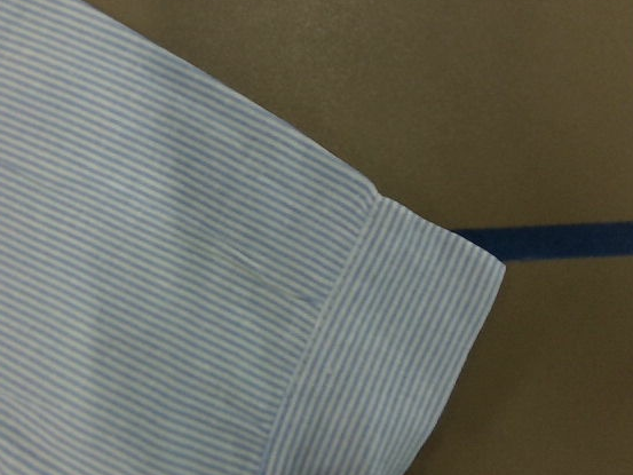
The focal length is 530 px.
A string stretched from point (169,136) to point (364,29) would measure 6.5 cm.
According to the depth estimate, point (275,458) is 14.8 cm from the camera.
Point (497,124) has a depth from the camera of 15.4 cm.
